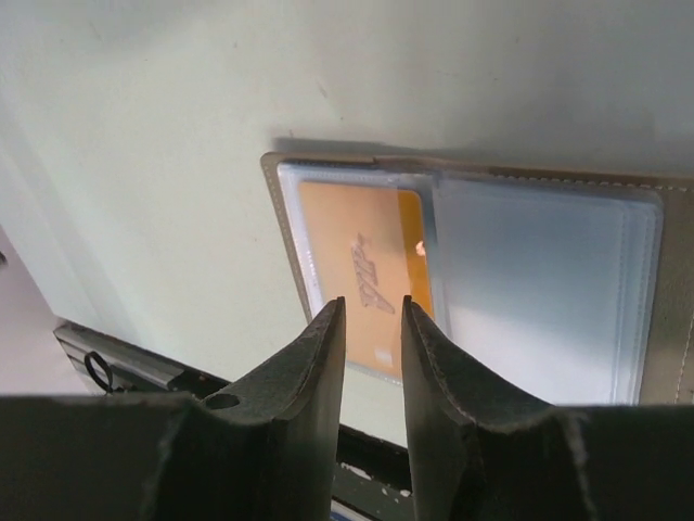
The point at [223, 223] is how far from the camera? I need it in centimeters. Round it. Reply in plain English.
=> Around 26 cm.
The point at [52, 206] is how far from the camera? I need it in centimeters. Round it. Reply in plain English.
=> Around 45 cm.
The point at [126, 236] is how far from the camera? I need it in centimeters. Round it. Reply in plain English.
=> Around 36 cm.
